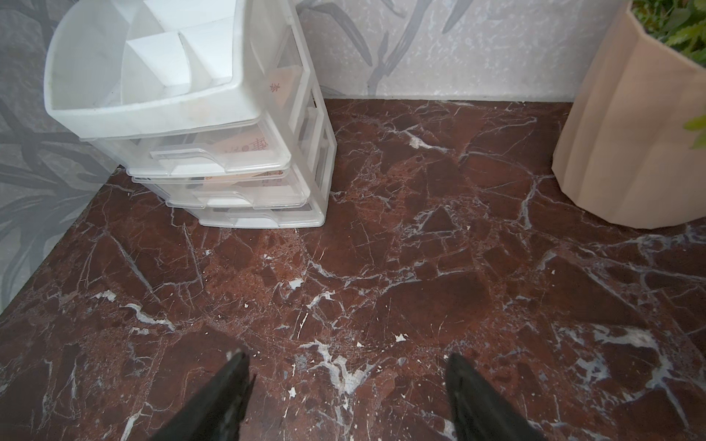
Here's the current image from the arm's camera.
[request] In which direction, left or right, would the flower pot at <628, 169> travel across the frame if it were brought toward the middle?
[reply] left
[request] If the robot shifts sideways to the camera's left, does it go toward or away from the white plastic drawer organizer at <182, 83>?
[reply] toward
